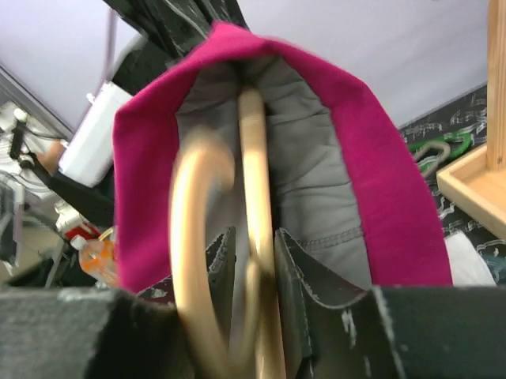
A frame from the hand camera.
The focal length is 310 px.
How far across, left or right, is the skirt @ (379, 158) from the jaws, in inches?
2.5 right

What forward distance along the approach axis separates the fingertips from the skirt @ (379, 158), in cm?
3.1

